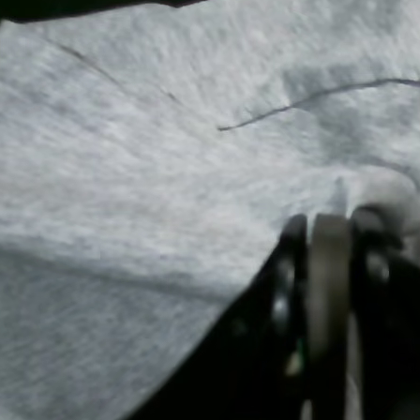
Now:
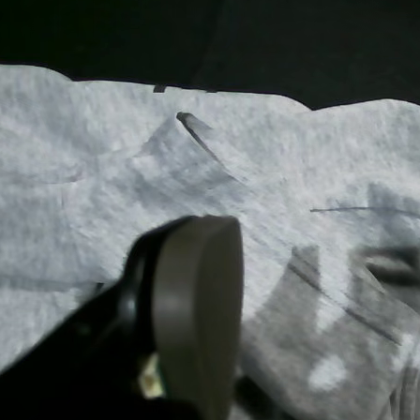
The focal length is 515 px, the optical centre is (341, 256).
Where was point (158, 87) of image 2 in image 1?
out of view
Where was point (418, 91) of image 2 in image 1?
out of view
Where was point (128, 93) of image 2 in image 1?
out of view
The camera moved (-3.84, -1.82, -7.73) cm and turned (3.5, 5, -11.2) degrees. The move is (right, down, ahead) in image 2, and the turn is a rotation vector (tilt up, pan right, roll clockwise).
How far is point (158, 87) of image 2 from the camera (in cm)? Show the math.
Match in image 1: out of view, so can't triangulate
Depth ≈ 27.8 cm
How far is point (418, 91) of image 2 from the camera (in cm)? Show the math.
Match in image 1: out of view, so can't triangulate
Depth ≈ 32.1 cm
